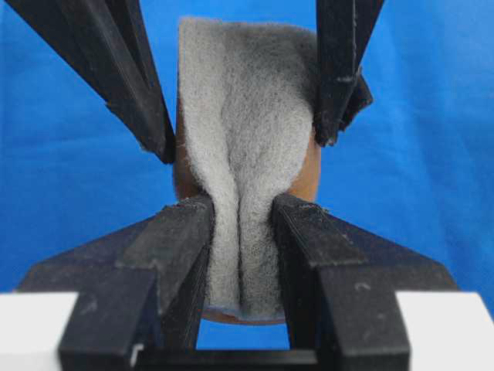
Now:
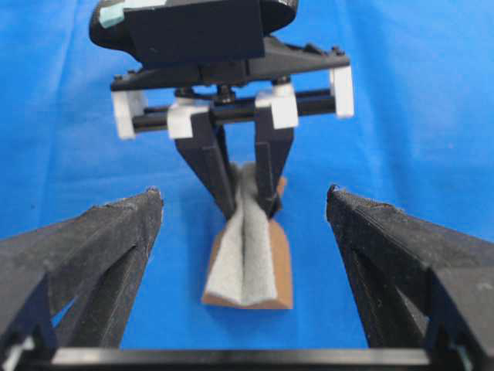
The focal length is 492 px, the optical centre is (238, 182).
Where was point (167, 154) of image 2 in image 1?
hidden
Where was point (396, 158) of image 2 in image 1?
[424, 112]
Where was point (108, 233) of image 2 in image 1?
on the gripper
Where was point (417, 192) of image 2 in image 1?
[448, 157]
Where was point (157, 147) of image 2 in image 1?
hidden
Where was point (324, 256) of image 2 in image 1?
hidden
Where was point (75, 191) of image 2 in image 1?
[39, 157]
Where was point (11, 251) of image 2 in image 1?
on the gripper
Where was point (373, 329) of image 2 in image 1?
on the gripper
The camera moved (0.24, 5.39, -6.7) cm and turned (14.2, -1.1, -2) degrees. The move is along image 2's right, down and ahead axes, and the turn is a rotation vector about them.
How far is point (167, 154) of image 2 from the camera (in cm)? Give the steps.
In image 1: hidden, so can't triangulate
Estimated depth ≈ 40.1 cm
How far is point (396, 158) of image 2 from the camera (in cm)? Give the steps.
In image 1: (424, 112)
Lens distortion: small
Without the rotation = (424, 112) rotated by (-14.2, 1.1, 2) degrees = (435, 241)
Disparity in y = 241 − 158 = 83 px
Pixels from centre = 241 − 182 = 59 px
Depth = (focal length × move down − pixels from centre × move ahead) ÷ disparity = (492 × 5.39 − 59 × (-6.7)) ÷ 83 = (2651.88 − (-395.3)) ÷ 83 = 3047.18 ÷ 83 = 36.7 cm
